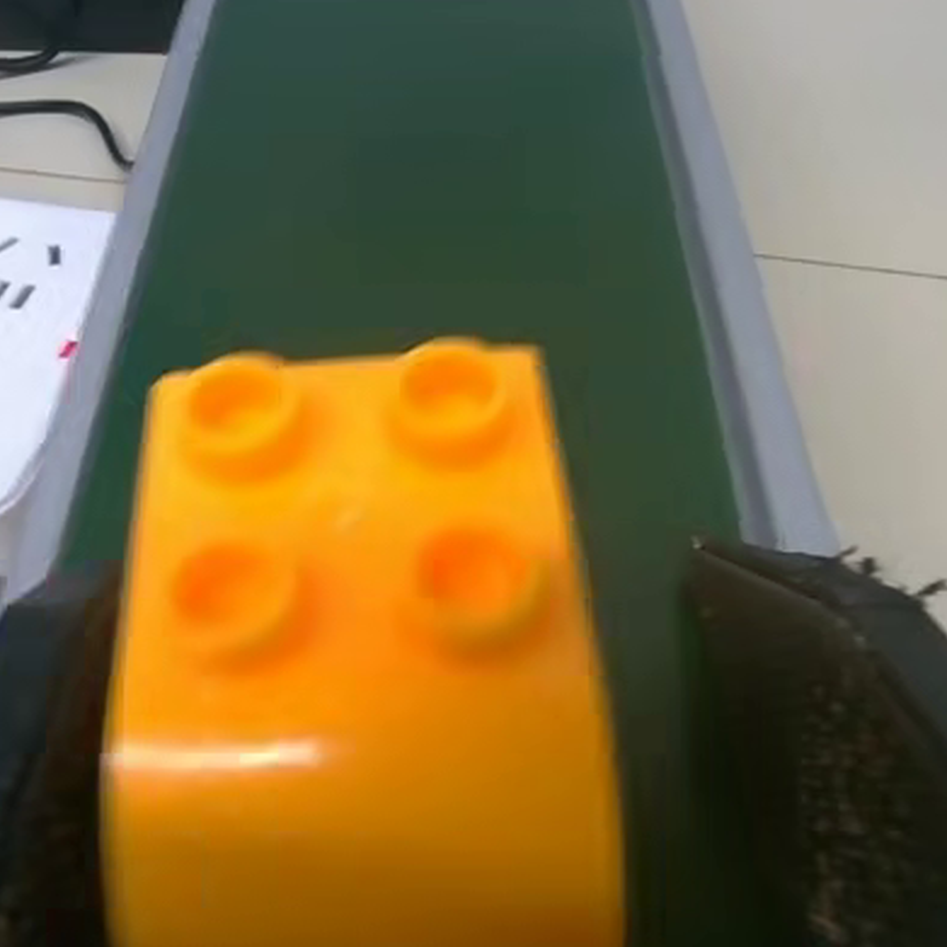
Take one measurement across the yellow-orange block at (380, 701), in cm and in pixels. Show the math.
Physical size ≈ 3.6 cm
Edges: (109, 710), (606, 694)
Apparent size = sqrt((606 - 109)^2 + (710 - 694)^2) = 497 px
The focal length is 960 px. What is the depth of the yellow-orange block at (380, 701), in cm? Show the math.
Depth = focal length * physical size / apparent size = 960 * 3.6 / 497 = 7.0 cm
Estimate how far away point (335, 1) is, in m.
0.206
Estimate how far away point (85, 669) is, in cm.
7.9
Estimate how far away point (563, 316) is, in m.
0.137
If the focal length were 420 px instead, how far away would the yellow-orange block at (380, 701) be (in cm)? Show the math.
Depth = focal length * physical size / apparent size = 420 * 3.6 / 497 = 3.0 cm
